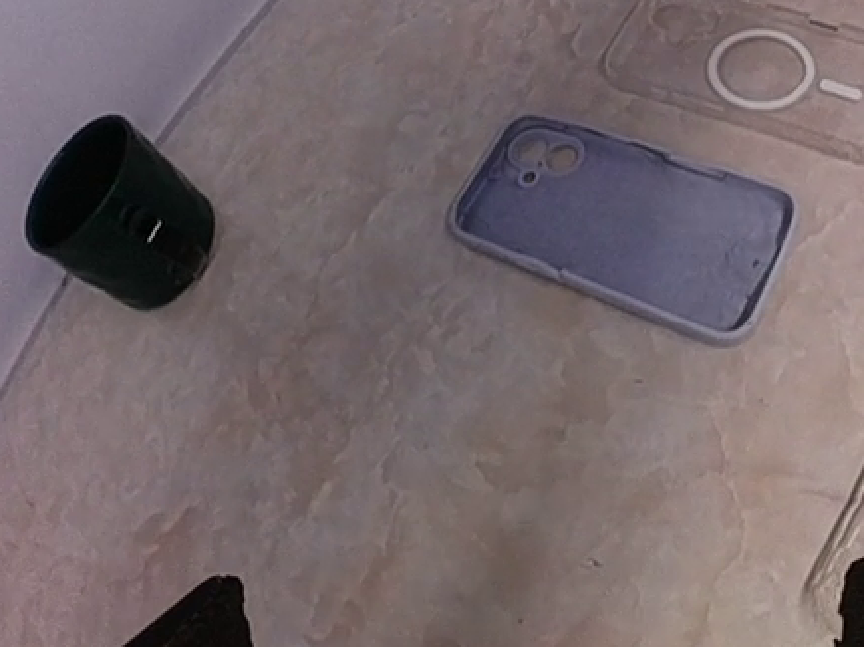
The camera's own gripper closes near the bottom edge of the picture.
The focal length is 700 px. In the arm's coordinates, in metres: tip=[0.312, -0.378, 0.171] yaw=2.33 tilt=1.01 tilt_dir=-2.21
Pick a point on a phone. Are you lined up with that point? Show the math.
Phone: at (660, 235)
Spot straight below the gripper: (669, 625)
Gap right in the image ≈ 0.012 m
Gap up in the image ≈ 0.161 m
Image right, in the arm's axes = (cos(yaw), sin(yaw)) = (cos(2.33), sin(2.33)) = (-0.688, 0.725)
Image up, in the arm's axes = (-sin(yaw), cos(yaw)) = (-0.725, -0.688)
Move = gap right × image right + gap up × image up = 0.012 × (-0.688, 0.725) + 0.161 × (-0.725, -0.688) = (-0.125, -0.102) m
Goal = tip + move = (0.312, -0.378) + (-0.125, -0.102) = (0.187, -0.480) m
Distance to move = √((-0.125)² + (-0.102)²) = 0.161 m
Lined up (within 0.02 m)? 0.161 ≥ 0.02, so no
